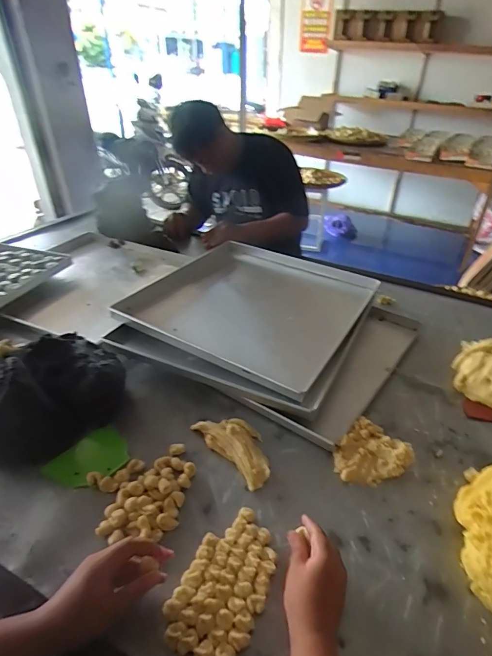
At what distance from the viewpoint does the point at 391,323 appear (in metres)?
0.969

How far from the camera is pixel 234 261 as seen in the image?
3.796 ft

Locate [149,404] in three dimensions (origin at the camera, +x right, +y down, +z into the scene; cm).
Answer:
(-18.6, 15.0, 76.8)

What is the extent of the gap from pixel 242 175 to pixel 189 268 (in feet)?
1.913

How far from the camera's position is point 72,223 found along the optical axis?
59.36 inches

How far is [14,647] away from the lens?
1.334 feet

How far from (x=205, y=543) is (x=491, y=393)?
0.608 m

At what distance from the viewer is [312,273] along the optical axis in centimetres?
108.6

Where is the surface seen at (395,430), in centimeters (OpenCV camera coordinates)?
(28.5, 19.4, 70.5)

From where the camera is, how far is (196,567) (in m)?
0.507

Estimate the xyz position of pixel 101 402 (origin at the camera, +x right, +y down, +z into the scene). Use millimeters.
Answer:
(-251, 132, 700)

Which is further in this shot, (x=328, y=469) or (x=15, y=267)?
(x=15, y=267)

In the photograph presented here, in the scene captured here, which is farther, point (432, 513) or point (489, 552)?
point (432, 513)

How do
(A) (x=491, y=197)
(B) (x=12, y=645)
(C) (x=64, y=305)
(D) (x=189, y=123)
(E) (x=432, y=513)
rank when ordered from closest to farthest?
(B) (x=12, y=645), (E) (x=432, y=513), (C) (x=64, y=305), (D) (x=189, y=123), (A) (x=491, y=197)

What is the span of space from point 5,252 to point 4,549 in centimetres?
89.6

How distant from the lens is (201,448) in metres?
0.686

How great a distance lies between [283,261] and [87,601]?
2.996 feet

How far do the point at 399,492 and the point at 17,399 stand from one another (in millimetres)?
638

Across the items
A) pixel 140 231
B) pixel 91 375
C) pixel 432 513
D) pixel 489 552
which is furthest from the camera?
pixel 140 231

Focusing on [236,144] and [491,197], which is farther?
[491,197]

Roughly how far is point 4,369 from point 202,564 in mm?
437

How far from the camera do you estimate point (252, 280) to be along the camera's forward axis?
105.4 cm

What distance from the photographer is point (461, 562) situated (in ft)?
1.650
